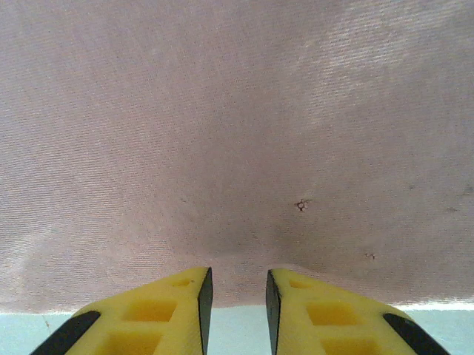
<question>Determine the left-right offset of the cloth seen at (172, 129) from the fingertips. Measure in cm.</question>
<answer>2.0 left</answer>
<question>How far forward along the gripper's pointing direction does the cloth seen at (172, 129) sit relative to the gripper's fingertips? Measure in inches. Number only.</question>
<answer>0.5</answer>
